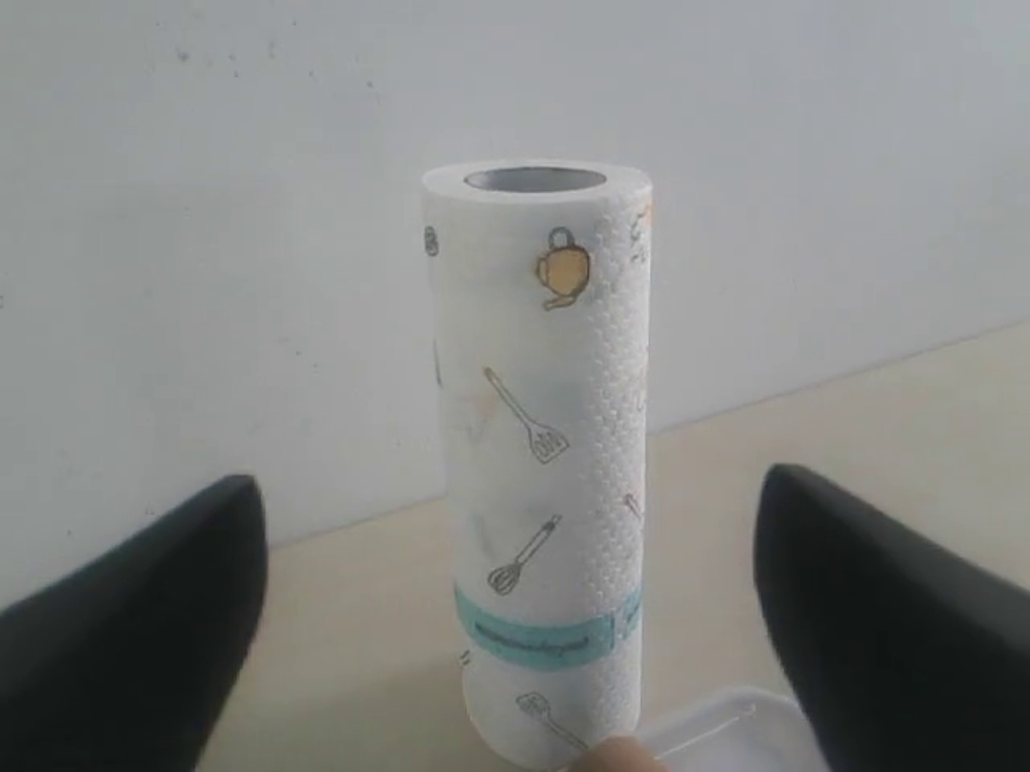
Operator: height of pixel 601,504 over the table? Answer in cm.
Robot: 13.0 cm
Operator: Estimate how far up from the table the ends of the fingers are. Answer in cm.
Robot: 21.7 cm
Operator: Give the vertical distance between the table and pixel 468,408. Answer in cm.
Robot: 16.7 cm
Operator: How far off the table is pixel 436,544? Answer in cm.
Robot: 0.0 cm
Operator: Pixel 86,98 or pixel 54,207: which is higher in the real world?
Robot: pixel 86,98
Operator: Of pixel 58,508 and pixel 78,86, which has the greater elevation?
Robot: pixel 78,86
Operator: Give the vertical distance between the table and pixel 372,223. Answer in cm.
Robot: 19.2 cm
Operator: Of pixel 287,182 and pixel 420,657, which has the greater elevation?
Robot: pixel 287,182
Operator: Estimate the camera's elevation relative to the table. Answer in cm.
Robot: 29.2 cm
